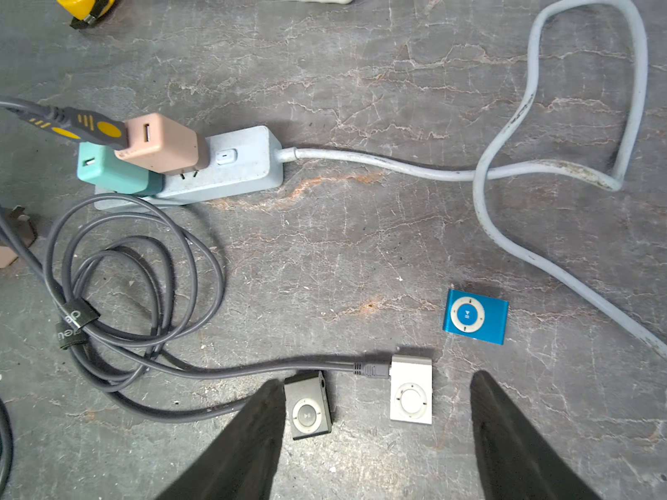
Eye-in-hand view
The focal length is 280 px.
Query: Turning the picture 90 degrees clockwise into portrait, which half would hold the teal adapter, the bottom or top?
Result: Top
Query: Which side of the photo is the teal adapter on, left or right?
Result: Left
